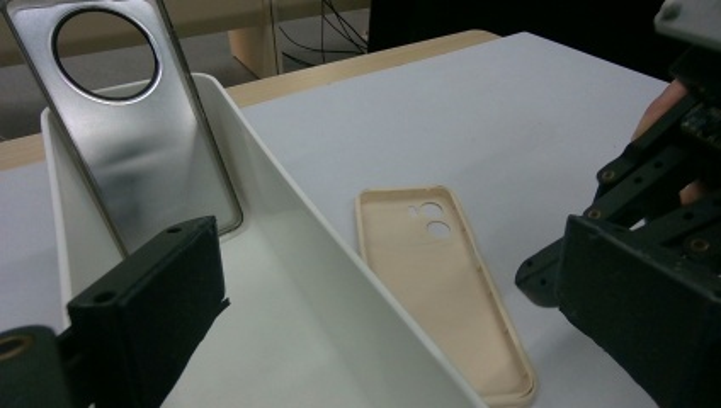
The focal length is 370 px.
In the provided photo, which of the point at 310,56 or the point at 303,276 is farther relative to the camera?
the point at 310,56

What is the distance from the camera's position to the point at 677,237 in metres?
0.14

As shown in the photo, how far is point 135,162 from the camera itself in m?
0.23

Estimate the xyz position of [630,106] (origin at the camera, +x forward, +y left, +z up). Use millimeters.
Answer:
(447, -330, 120)

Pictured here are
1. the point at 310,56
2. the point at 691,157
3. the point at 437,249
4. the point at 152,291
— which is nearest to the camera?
the point at 152,291

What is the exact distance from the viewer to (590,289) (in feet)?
0.27

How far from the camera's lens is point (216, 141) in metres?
0.28

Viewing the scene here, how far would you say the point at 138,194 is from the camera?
0.23 metres

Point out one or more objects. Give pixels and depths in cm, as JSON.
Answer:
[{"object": "white bin", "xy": [323, 288], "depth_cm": 18.6}, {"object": "phone case", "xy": [140, 128], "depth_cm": 23.1}]

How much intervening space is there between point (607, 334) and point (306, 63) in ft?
6.97

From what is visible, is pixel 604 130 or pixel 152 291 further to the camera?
pixel 604 130

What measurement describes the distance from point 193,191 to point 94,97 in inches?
3.06

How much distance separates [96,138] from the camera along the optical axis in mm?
219

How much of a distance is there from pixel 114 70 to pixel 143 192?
2202mm

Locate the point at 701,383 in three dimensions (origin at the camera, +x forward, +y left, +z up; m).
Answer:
(0.060, -0.056, -0.029)

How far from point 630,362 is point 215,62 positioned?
90.69 inches

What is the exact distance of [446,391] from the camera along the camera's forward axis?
11.7 centimetres

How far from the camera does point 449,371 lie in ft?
0.37
